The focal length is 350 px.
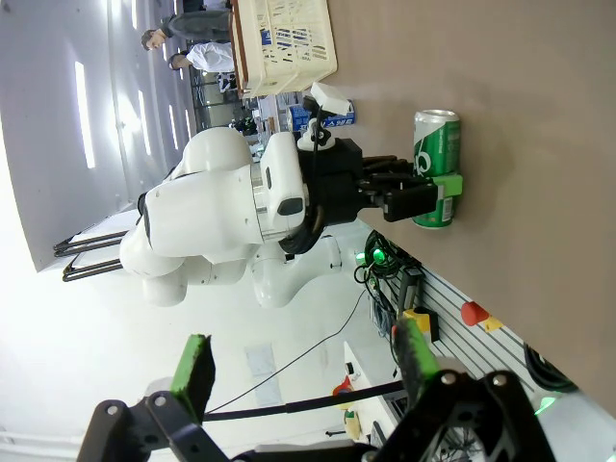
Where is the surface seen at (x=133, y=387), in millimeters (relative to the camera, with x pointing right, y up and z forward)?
(-1205, -1036, 2035)

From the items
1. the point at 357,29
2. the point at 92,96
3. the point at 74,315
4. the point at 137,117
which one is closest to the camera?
the point at 357,29

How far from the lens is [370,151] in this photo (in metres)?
0.646

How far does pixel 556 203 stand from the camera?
0.245 m

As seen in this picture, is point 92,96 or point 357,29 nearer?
point 357,29

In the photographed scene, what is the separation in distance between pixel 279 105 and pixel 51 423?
11.926 feet

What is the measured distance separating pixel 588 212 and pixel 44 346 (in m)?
2.725

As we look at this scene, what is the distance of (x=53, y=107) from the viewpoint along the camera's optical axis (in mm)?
2077

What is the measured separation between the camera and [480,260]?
1.222 feet

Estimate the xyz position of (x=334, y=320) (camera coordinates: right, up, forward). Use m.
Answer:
(0.180, -0.557, 2.290)

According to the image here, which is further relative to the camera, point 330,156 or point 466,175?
point 466,175

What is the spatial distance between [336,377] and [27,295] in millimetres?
2293

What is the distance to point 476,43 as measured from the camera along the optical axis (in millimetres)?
290

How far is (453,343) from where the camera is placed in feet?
2.318

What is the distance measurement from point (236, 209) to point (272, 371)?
2244mm

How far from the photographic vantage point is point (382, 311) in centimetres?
107.0

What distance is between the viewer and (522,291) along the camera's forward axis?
12.12 inches

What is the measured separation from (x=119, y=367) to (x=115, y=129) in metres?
2.691

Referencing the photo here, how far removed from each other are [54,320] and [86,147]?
5.478 ft

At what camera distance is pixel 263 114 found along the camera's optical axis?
11.217ft

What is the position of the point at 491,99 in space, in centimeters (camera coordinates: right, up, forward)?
(18.5, 13.9, 29.7)

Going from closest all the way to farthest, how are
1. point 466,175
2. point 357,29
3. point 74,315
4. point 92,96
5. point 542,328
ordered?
point 542,328 < point 466,175 < point 357,29 < point 74,315 < point 92,96

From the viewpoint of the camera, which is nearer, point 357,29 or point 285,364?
point 357,29
